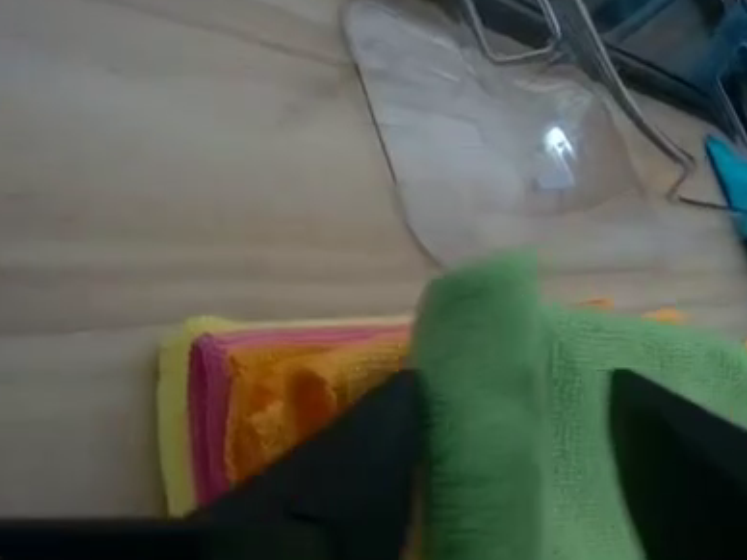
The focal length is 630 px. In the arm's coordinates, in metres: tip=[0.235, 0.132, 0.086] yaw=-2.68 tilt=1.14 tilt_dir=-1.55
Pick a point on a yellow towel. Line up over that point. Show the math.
Yellow towel: pixel (174, 420)
Spot straight below the gripper: (520, 402)
Offset right in the image ≈ -0.031 m
Offset up in the image ≈ 0.016 m (as if seen from straight overhead; perspective puts the point's pixel below the landing spot)
Image right, in the arm's axes = (cos(yaw), sin(yaw)) = (cos(-2.68), sin(-2.68)) = (-0.895, -0.445)
Image up, in the arm's axes = (-sin(yaw), cos(yaw)) = (0.445, -0.895)
Move = offset right × image right + offset up × image up = -0.031 × (-0.895, -0.445) + 0.016 × (0.445, -0.895) = (0.035, -0.001) m
Target = tip + move = (0.235, 0.132) + (0.035, -0.001) = (0.270, 0.131) m
Length of the move = √(0.035² + (-0.001)²) = 0.035 m
Lined up to begin with (within 0.02 m)? 0.035 ≥ 0.02, so no
